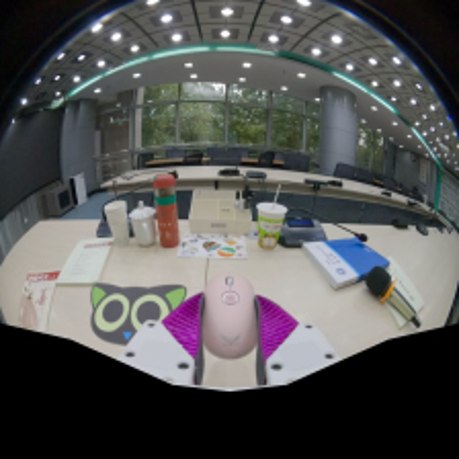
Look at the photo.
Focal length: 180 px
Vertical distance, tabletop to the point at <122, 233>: 1.7 inches
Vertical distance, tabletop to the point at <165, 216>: 4.2 inches
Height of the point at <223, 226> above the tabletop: 1.1 inches
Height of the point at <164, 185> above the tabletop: 7.7 inches
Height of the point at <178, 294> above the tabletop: 0.0 inches
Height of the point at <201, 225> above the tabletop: 1.3 inches
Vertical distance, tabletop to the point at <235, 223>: 1.7 inches
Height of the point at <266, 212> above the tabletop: 5.1 inches
